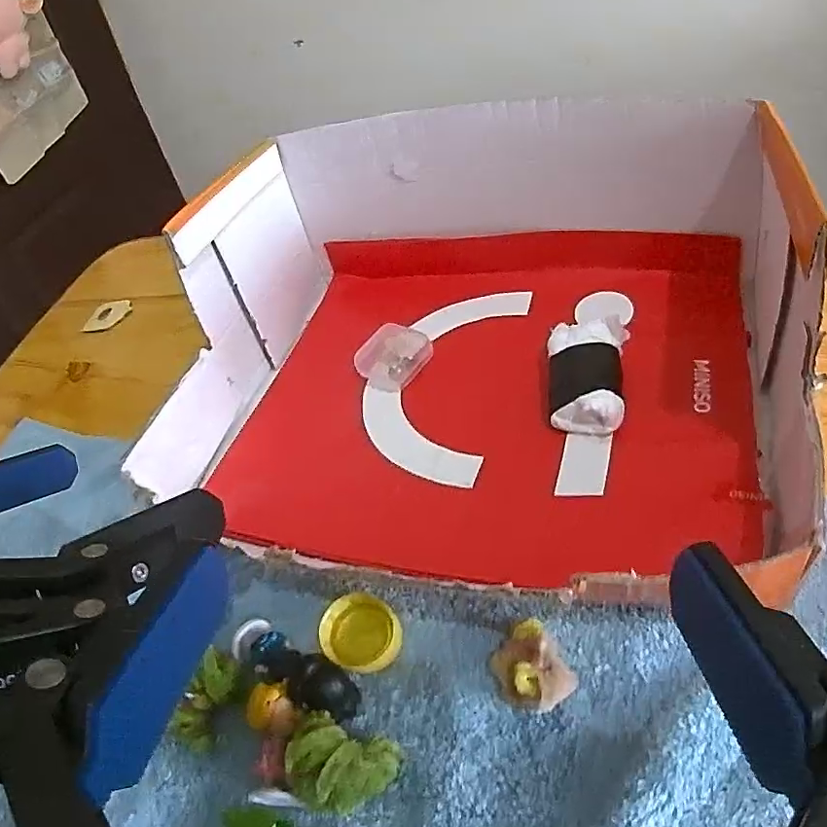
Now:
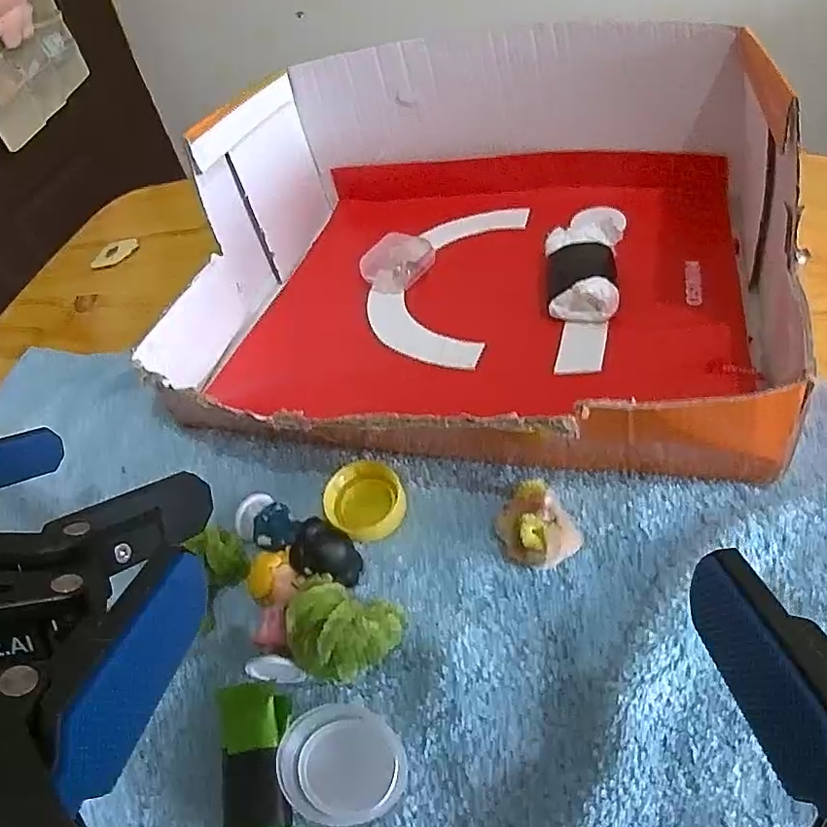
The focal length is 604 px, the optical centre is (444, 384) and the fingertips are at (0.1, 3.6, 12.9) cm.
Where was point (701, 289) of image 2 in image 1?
[710, 394]
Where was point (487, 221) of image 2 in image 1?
[488, 306]
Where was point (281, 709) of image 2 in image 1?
out of view
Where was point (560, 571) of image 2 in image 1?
[555, 713]
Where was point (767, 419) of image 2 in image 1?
[770, 580]
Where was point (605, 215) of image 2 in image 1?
[611, 307]
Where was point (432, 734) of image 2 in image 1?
out of view
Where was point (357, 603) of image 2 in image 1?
[354, 743]
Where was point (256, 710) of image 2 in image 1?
out of view
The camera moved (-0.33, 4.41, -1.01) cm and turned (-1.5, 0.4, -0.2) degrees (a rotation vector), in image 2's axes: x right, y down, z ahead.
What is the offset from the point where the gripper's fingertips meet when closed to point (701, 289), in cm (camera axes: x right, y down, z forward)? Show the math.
In image 1: (710, 394)
Lens distortion: too large to triangulate
Depth ≈ 26.8 cm
Right of the camera ≈ 12.3 cm
Down from the camera ≈ -4.5 cm
Offset = (right, down, depth) - fingertips = (12.3, -4.5, 26.8) - (0.1, 3.6, 12.9) = (12.2, -8.1, 13.9) cm
Is that point where the fingertips would close? no
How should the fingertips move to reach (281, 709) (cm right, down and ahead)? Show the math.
In image 1: out of view, so can't triangulate
Depth ≈ 17.4 cm
Right of the camera ≈ -5.4 cm
Down from the camera ≈ 10.8 cm
Offset = (right, down, depth) - fingertips = (-5.4, 10.8, 17.4) - (0.1, 3.6, 12.9) = (-5.5, 7.2, 4.5) cm
Is that point where the fingertips would close? no
